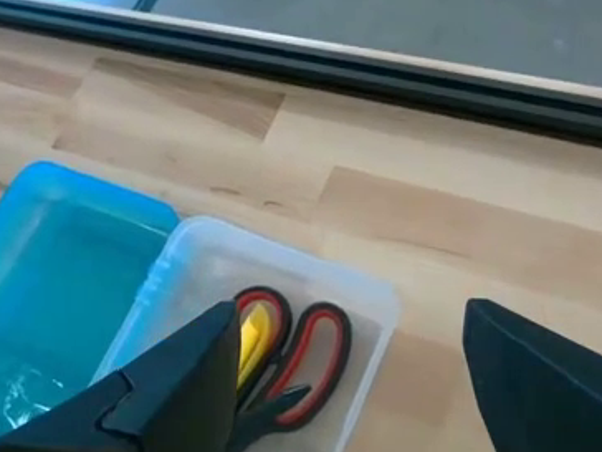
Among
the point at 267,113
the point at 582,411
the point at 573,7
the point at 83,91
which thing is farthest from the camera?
the point at 573,7

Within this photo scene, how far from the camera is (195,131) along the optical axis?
380 millimetres

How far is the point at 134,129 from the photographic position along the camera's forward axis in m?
0.39

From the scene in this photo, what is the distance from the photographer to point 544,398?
77 millimetres

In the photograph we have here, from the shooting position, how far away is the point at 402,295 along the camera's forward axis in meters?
0.29

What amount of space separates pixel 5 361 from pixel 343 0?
1.56 metres

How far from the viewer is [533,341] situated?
0.275 feet

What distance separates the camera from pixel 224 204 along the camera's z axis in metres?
0.35

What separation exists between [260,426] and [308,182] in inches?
5.84

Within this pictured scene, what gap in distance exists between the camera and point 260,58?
37.7 cm

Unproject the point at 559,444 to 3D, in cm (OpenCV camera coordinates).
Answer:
(3.6, 3.1, 7.3)

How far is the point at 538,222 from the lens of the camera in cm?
29.4

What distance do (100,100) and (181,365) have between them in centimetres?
38.5

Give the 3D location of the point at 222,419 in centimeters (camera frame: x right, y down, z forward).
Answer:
(-1.3, 3.3, 9.0)

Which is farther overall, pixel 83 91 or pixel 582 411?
pixel 83 91

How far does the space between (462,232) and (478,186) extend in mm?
31

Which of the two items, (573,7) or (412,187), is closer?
(412,187)

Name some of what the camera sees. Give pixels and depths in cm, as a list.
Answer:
- yellow pencil [255,336]: 28.2 cm
- red-handled scissors [290,355]: 28.3 cm
